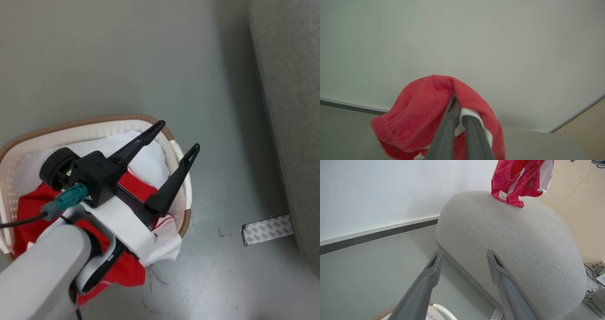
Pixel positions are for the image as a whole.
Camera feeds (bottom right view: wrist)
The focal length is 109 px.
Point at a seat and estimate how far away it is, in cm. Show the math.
Pixel: (509, 233)
Edge pixels: (459, 193), (575, 308)
Apparent size = sqrt((575 - 459)**2 + (308 - 193)**2) = 163 px
Physical size ~ 50.9 cm
Depth = focal length * physical size / apparent size = 109 * 50.9 / 163 = 34.0 cm
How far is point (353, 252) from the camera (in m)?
0.424
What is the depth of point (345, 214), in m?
0.362
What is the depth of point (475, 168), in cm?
69.8
